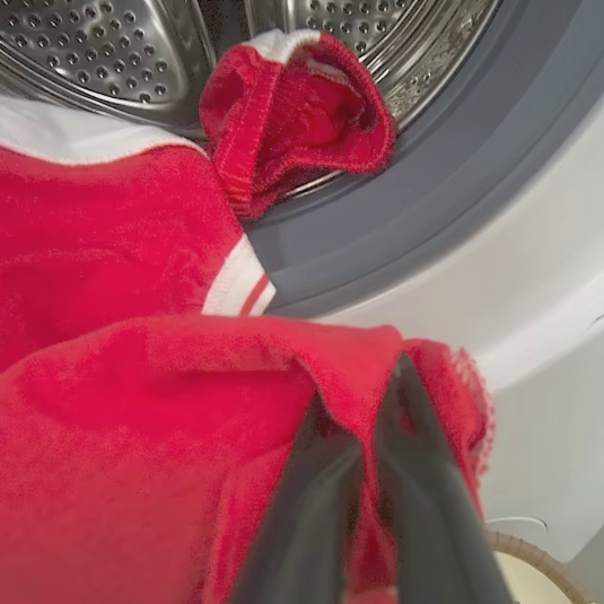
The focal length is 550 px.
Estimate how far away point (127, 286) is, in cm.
19.6
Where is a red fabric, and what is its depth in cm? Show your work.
Location: (294, 115)
Edges: (212, 144), (372, 83)
Span in pixels = √((372 - 212)² + (144 - 83)²) = 171 px
Physical span ≈ 7.4 cm
Depth = focal length · physical span / span in pixels = 550 · 7.4 / 171 = 23.8 cm
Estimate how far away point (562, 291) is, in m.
0.242
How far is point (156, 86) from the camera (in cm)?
48.8
